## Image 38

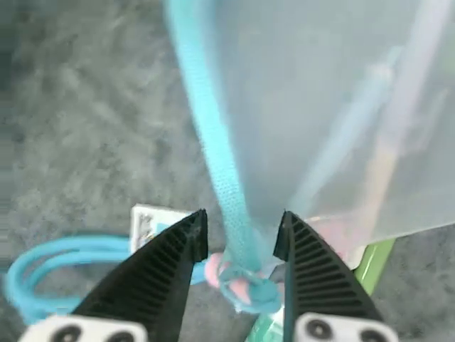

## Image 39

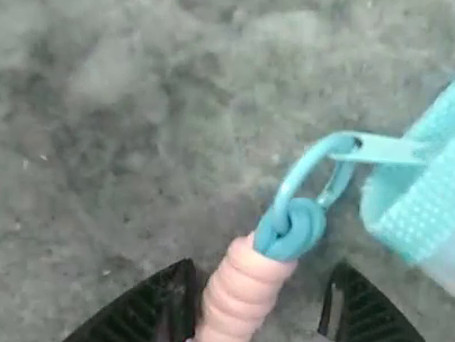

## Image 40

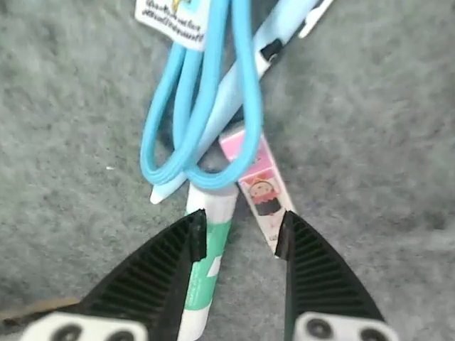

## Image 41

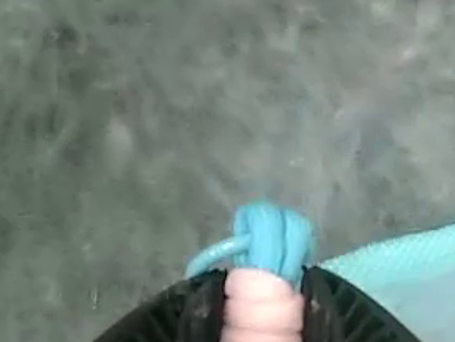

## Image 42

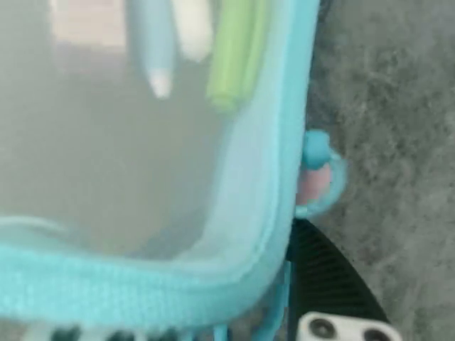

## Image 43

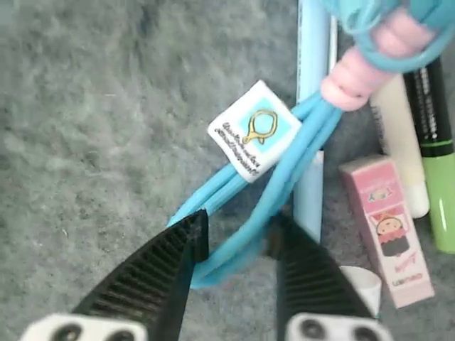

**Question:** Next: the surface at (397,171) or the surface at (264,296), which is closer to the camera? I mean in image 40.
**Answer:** The surface at (397,171)

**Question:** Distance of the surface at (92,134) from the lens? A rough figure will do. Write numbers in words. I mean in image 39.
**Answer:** One hundred twenty-five millimetres

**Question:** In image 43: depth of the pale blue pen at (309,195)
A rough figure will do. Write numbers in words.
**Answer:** One hundred twenty-five millimetres

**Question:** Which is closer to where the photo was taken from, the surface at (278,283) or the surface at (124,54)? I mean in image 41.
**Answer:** The surface at (278,283)

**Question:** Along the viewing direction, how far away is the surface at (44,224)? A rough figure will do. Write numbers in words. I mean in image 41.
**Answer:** One hundred eighty-one millimetres

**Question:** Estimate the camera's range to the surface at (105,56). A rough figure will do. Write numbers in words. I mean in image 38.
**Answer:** One hundred thirty-three millimetres

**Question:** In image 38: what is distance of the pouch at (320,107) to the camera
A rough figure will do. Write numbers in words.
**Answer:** One hundred forty-three millimetres

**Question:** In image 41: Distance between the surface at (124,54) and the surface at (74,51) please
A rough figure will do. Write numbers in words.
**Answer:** Twelve millimetres

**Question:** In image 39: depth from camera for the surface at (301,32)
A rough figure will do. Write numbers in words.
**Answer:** One hundred seventeen millimetres

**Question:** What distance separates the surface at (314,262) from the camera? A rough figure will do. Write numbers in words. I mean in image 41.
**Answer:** One hundred eighty millimetres

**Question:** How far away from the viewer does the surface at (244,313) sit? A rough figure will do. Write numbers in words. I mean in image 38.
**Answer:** One hundred seventy-six millimetres

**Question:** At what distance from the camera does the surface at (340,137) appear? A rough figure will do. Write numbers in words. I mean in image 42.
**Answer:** One hundred fifty-three millimetres

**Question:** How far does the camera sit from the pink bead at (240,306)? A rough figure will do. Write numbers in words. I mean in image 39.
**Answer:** One hundred twenty-five millimetres

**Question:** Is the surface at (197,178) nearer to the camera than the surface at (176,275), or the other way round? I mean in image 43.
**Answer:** The surface at (176,275)

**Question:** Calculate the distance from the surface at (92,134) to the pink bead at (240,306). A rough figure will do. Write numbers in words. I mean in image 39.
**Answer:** Fifty-six millimetres

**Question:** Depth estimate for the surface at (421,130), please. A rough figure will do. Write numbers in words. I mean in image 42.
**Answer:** One hundred sixty-one millimetres

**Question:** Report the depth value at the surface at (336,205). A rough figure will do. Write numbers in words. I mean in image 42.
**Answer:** One hundred fifty-four millimetres

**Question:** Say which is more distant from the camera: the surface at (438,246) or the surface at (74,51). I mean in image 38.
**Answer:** The surface at (438,246)

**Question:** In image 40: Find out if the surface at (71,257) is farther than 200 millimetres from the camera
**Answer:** No

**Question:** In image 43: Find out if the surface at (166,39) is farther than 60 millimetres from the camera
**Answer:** Yes

